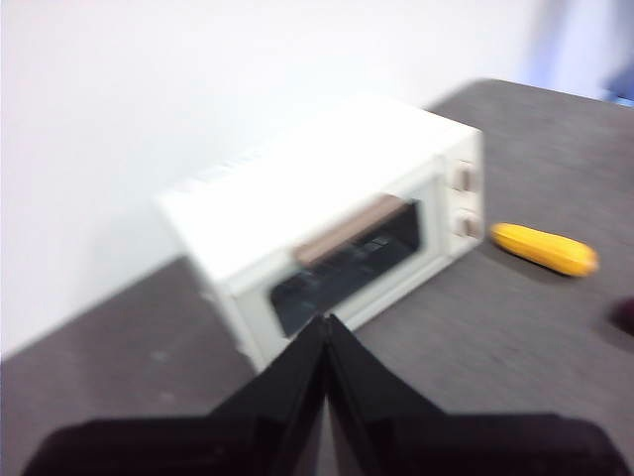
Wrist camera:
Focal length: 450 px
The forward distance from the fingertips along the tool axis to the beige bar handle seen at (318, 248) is 32 cm.
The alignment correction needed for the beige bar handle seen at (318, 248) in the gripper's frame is 1 cm to the left and 10 cm down.
